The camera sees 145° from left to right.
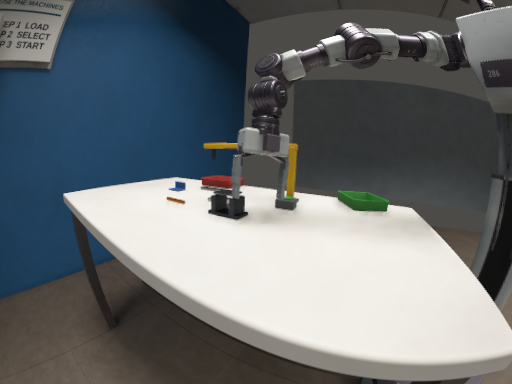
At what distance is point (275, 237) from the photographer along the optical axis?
367mm

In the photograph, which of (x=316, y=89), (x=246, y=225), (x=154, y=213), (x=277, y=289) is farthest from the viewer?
(x=316, y=89)

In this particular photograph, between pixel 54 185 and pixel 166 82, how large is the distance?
1379 mm

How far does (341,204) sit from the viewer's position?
0.649 metres

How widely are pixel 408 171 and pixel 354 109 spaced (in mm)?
2262

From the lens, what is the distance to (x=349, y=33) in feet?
1.075

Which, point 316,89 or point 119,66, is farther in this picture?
point 316,89

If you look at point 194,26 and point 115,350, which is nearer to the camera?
point 115,350

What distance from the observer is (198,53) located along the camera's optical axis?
1921 mm

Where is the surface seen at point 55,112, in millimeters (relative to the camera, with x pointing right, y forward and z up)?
(-1389, 831, 551)

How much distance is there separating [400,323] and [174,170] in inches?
83.12

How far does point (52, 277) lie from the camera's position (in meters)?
0.871

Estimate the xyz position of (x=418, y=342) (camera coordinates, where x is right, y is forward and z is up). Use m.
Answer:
(0.148, 0.105, -0.137)

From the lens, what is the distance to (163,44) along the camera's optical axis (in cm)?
149.1

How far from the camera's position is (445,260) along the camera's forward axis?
0.763 feet

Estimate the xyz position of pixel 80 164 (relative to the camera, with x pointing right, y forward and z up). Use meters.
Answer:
(-1.299, 1.096, 0.204)

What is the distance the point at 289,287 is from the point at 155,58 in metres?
2.113

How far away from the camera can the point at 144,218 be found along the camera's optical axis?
1.377 ft

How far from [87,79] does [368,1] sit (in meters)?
3.433

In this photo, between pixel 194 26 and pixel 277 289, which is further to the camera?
pixel 194 26

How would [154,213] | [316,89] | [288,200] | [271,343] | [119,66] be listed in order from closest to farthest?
[271,343], [154,213], [288,200], [119,66], [316,89]

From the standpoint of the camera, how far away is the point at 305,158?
574.7 cm

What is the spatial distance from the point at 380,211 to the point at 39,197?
189.4 cm
